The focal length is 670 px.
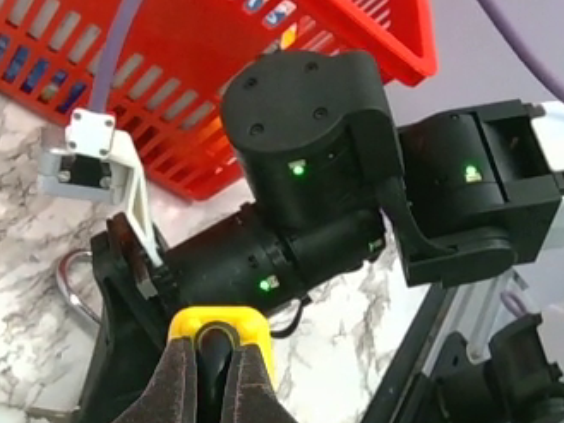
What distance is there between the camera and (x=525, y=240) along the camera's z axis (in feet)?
1.103

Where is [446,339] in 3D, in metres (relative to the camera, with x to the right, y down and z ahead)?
(0.175, 0.138, 0.716)

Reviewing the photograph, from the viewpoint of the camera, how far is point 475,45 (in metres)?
0.803

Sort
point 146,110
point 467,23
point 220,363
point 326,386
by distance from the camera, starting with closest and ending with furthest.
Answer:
point 220,363 → point 146,110 → point 326,386 → point 467,23

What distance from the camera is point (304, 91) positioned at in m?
0.292

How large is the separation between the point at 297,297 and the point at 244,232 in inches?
1.80

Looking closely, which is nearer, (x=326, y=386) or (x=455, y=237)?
(x=455, y=237)

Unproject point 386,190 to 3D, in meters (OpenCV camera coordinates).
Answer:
(0.047, -0.009, 0.310)

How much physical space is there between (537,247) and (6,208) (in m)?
0.338

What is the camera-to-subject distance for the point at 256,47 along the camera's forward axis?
439mm

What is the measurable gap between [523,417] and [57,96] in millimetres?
468

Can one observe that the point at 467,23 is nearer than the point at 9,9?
No

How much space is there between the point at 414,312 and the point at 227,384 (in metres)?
0.626

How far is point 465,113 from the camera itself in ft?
1.142

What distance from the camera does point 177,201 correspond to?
0.568 m

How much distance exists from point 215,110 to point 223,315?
337 millimetres

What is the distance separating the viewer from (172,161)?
535 millimetres

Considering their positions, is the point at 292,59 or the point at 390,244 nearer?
the point at 292,59

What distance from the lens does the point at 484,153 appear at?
33.2cm

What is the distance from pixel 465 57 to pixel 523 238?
20.64 inches

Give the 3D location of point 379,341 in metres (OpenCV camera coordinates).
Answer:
(0.094, 0.127, 0.650)

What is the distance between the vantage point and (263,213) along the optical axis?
331mm

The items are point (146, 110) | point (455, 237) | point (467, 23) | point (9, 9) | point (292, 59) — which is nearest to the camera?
point (292, 59)
